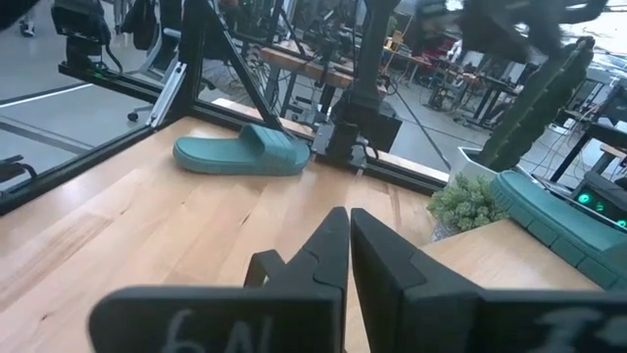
Distance from camera: which is greater, the spot at <262, 112> or the spot at <525, 192>?
the spot at <262, 112>
Along the viewing direction, how far away is the spot at <304, 69>? Use centimetres. Roughly is fine.
197 cm
What is the range offset of the spot at <447, 107> behind the spot at <556, 151>? Use centimetres. Roughly is fine.
126 cm
distance camera the spot at <254, 242>
Use centimetres. Roughly is fine.
42 cm
How far is the spot at <304, 69> located from the spot at <525, 192>? Use centimetres. Roughly is fine.
178 cm
what is distance of the spot at <510, 173> to the camera
Use centimetres. Roughly is fine.
38 cm
So how far is the spot at <254, 242> from the spot at <510, 173>? Use centimetres. Roughly is fine.
33 cm
